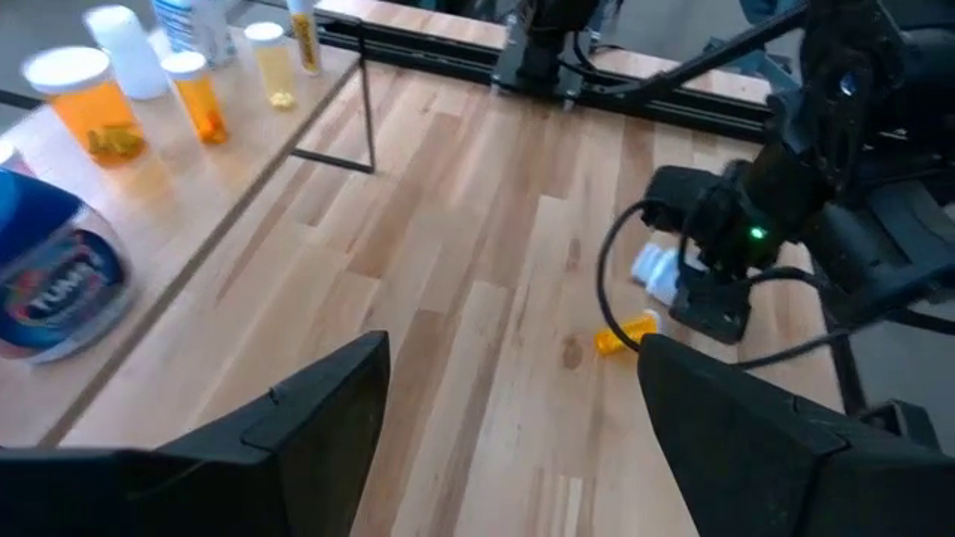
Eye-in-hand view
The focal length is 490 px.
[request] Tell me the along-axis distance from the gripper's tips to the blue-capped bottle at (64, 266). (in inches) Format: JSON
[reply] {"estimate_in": 4.7}
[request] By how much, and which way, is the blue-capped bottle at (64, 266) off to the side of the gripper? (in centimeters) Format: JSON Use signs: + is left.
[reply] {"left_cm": 20.9}
